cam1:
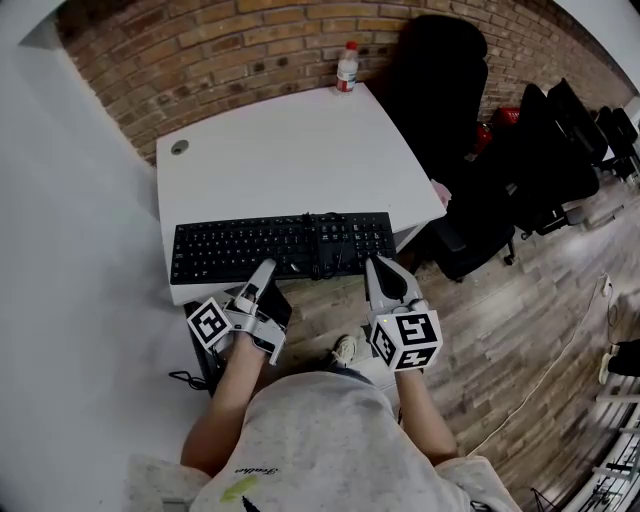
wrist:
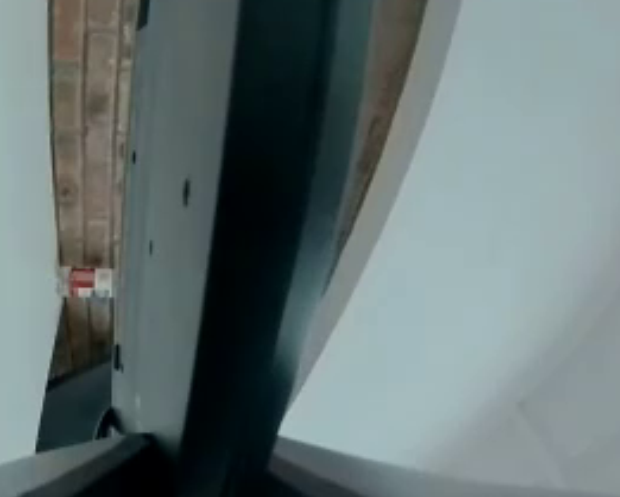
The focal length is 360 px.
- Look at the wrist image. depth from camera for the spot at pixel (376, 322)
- About 977 mm
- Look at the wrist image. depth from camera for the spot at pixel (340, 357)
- About 1024 mm
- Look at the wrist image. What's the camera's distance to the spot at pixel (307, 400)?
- About 1105 mm
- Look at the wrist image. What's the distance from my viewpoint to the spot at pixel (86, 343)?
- About 844 mm
